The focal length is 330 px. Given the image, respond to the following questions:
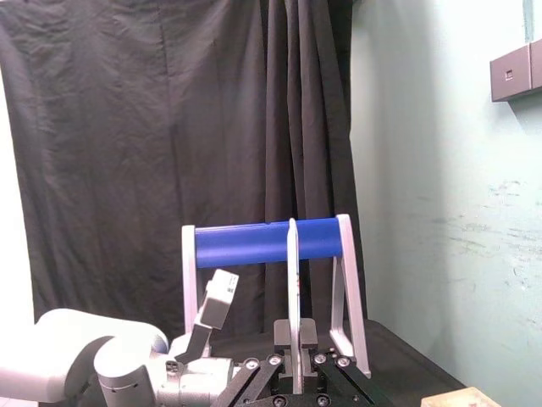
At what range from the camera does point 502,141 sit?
72.7 centimetres

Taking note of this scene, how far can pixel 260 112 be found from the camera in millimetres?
1187

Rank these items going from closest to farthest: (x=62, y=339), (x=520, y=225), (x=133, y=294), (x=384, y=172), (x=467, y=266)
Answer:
1. (x=62, y=339)
2. (x=520, y=225)
3. (x=467, y=266)
4. (x=384, y=172)
5. (x=133, y=294)

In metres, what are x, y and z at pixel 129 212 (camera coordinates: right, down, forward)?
(-0.560, 0.014, 1.283)

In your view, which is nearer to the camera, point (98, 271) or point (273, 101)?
point (273, 101)

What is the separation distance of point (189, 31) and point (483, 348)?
137.1 centimetres

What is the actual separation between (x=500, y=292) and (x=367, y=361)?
1.271 feet

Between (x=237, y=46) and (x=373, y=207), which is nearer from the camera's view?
(x=237, y=46)

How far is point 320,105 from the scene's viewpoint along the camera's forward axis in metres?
0.922

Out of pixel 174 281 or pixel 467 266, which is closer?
pixel 467 266

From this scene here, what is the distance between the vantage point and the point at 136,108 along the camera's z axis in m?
1.254

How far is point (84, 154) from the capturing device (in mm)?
1290

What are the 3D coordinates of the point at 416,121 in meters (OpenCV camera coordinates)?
(0.432, -0.265, 1.010)

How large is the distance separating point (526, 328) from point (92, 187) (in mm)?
1421

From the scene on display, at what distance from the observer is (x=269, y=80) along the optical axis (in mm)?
1111

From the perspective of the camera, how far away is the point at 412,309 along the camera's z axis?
1.118 metres

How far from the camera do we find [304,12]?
923 mm

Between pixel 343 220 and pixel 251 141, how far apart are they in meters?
0.691

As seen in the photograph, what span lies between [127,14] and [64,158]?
1.972 ft

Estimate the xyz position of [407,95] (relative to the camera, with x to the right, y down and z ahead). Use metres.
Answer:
(0.418, -0.356, 1.040)

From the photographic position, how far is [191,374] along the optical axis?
0.363 metres

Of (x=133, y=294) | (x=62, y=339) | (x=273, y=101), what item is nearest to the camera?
(x=62, y=339)

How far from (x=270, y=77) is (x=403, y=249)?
0.734 meters
